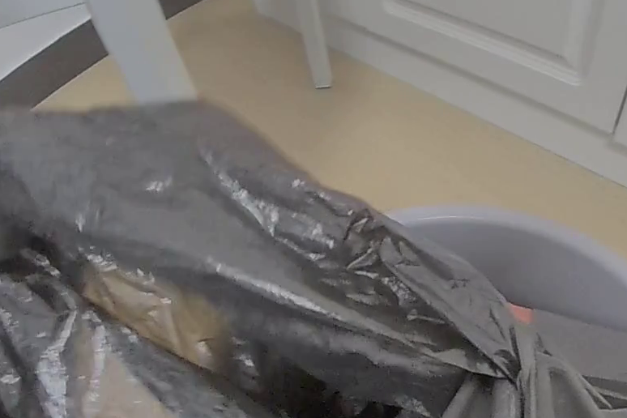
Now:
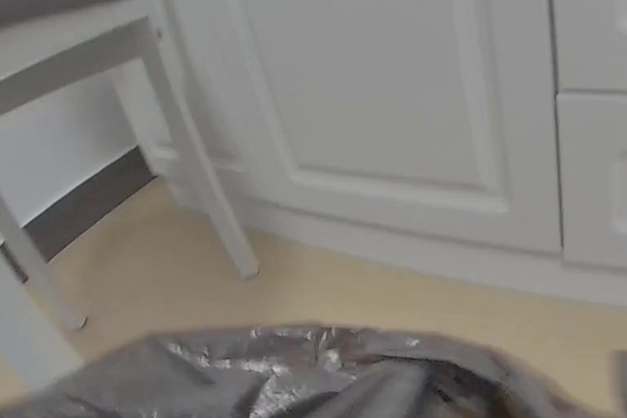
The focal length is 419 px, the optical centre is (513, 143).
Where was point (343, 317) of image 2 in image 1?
[404, 140]
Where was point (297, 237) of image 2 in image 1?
[372, 63]
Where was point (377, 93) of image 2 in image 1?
out of view
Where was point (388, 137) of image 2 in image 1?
out of view
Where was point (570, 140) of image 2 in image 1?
out of view
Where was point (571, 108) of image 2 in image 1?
out of view
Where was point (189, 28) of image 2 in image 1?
out of view
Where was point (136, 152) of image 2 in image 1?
out of view
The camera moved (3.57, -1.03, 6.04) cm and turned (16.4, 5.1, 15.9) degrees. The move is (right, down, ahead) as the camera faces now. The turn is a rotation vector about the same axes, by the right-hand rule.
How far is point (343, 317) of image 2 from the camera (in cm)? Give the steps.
In image 1: (404, 140)
Lens distortion: too large to triangulate
Estimated depth ~ 47.5 cm
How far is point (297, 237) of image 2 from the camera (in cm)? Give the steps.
In image 1: (372, 63)
Lens distortion: too large to triangulate
Estimated depth ~ 59.4 cm
